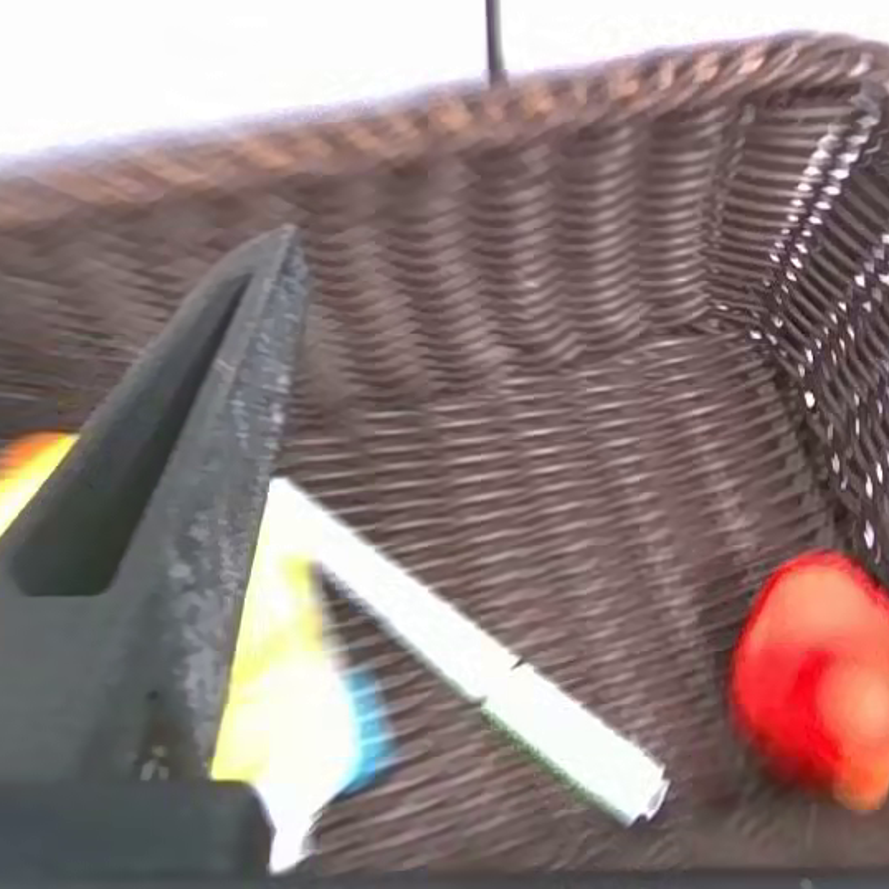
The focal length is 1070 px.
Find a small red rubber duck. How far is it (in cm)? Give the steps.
Pixel: (825, 651)
Edges: (787, 778), (872, 581)
Size in pixels = √((872 - 787)² + (778 - 581)²) = 215 px
Real size ≈ 5.6 cm
Depth = focal length × real size / size in pixels = 1070 × 5.6 / 215 = 27.9 cm
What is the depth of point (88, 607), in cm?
7.4
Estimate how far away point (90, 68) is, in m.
0.237
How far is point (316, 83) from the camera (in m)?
0.256
